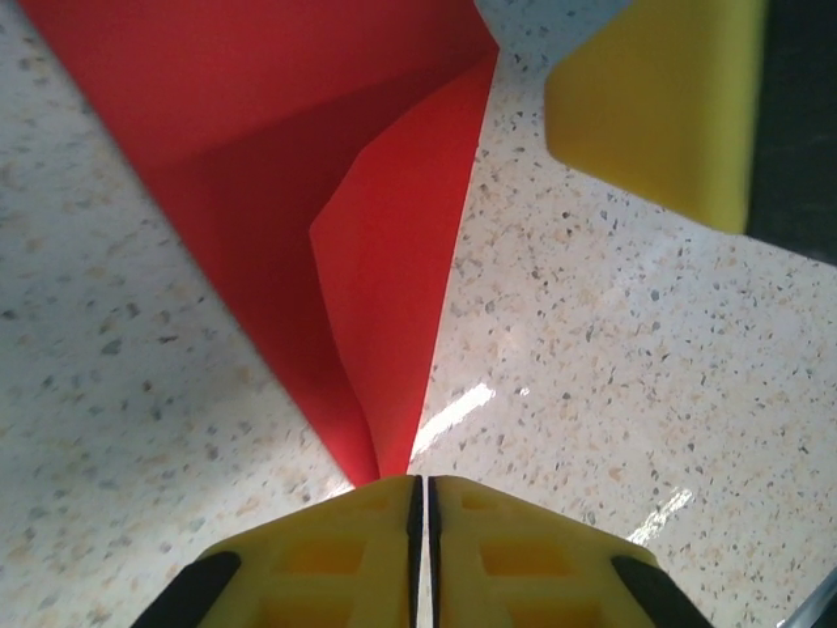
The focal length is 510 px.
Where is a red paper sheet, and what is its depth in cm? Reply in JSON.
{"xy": [301, 136], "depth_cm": 12.9}
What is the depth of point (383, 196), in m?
0.137
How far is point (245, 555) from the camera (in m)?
0.062
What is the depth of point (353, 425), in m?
0.138
